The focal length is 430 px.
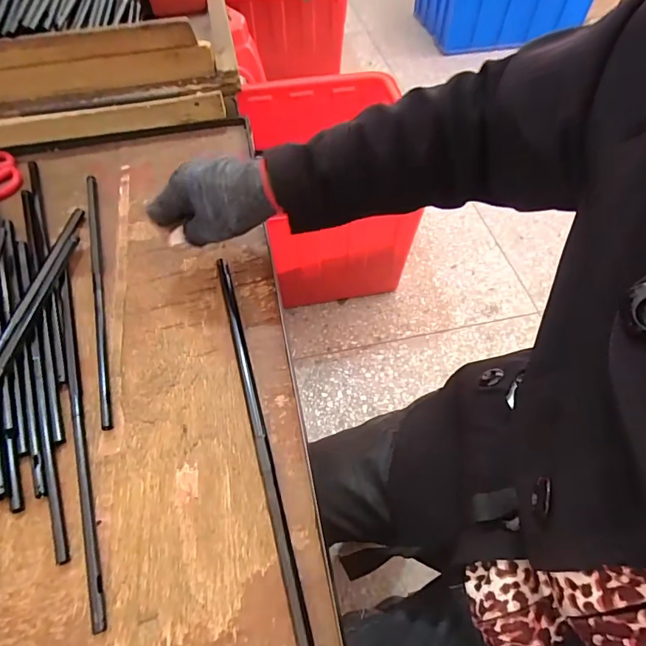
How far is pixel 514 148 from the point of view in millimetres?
298

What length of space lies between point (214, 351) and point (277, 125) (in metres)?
1.053

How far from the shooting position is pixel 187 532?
1.032 ft

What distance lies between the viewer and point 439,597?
1.372 ft

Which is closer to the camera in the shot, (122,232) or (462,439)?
(462,439)

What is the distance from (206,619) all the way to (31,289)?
347 millimetres

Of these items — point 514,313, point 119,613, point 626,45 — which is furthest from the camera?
point 514,313

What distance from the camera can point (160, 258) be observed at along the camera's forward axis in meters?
0.464

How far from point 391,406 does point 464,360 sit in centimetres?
23.4

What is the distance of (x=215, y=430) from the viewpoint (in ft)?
1.171

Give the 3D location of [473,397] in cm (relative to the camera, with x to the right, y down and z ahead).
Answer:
(13.8, 6.8, 38.9)

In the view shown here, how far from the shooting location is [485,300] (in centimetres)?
119.3

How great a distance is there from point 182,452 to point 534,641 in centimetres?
28.4

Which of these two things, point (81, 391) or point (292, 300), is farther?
point (292, 300)

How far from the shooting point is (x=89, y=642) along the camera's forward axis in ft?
0.914

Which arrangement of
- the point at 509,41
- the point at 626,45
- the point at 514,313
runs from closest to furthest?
the point at 626,45 → the point at 514,313 → the point at 509,41

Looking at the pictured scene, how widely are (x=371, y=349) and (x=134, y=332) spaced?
0.772m

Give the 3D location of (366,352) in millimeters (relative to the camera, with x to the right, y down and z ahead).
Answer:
(115, 78, 1114)

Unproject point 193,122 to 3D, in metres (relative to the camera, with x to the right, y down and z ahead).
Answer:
(-0.176, -0.273, 0.579)

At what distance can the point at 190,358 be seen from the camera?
0.396 meters

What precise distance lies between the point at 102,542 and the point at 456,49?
2.390 metres

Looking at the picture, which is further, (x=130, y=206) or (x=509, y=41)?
(x=509, y=41)

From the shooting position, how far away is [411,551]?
1.323ft
